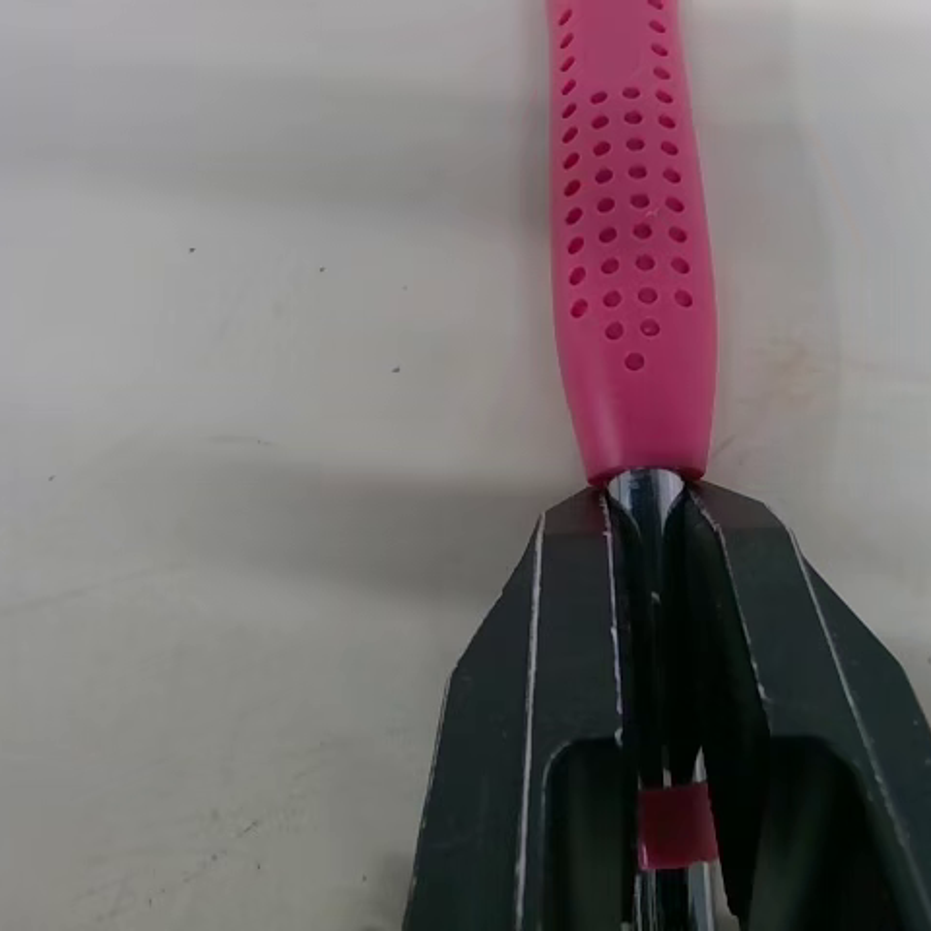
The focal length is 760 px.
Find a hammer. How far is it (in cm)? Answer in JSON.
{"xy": [633, 233], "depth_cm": 10.0}
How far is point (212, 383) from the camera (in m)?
0.109
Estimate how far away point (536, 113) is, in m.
0.125
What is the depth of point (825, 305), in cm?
11.2
